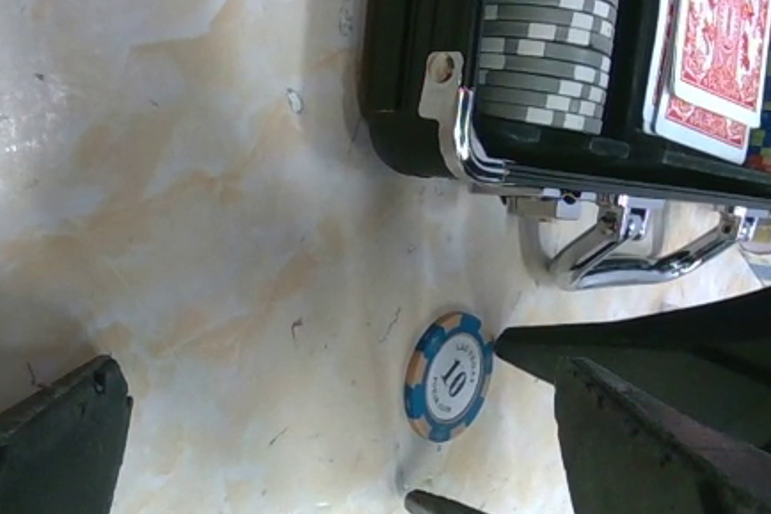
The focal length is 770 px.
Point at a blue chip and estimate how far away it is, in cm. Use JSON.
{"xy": [450, 370], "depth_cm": 23.2}
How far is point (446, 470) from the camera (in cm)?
24.3
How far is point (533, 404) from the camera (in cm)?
27.5
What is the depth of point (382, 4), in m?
0.177
